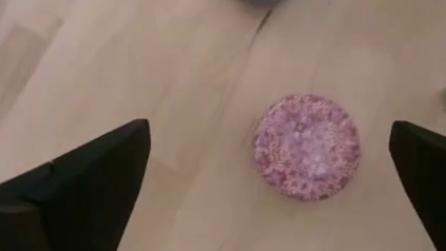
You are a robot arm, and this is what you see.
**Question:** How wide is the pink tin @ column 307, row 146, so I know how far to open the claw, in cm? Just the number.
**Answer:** 6.1

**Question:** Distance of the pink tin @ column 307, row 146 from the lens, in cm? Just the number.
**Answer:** 19.8

